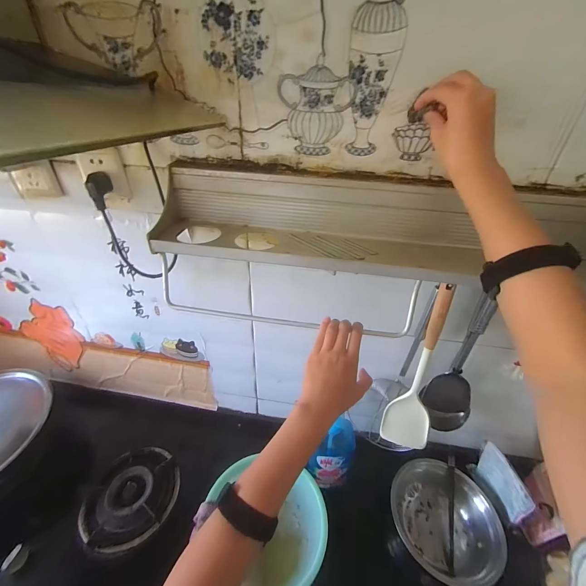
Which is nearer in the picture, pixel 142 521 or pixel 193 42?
pixel 193 42

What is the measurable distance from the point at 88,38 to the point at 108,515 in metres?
0.934

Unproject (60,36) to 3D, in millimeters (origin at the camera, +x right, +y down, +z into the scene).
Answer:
(-331, -365, 406)

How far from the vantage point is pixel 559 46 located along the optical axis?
1.154 feet

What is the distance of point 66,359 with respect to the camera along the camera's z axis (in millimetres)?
850

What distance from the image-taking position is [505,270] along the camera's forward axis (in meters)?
0.290

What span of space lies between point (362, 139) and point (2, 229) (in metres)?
0.766

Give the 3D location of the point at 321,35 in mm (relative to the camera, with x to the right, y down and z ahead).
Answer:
(37, -327, 362)

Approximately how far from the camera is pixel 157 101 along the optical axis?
41.7 centimetres

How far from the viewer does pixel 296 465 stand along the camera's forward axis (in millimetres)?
336

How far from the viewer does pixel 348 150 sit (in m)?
0.429

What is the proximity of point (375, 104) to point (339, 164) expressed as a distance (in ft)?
0.289

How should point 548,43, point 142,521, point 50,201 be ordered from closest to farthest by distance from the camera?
point 548,43, point 50,201, point 142,521

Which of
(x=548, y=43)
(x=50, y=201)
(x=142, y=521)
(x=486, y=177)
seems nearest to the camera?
(x=486, y=177)

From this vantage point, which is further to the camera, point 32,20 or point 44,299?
point 44,299

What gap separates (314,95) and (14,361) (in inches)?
46.24

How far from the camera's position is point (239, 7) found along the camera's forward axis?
35.9cm

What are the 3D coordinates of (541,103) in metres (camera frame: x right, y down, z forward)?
(0.327, -0.250, 0.376)

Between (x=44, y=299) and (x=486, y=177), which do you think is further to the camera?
(x=44, y=299)

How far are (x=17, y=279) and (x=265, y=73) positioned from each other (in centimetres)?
75.3

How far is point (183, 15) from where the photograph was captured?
0.373 m

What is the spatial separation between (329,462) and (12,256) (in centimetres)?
87.2

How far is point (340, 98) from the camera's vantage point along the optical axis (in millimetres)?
395
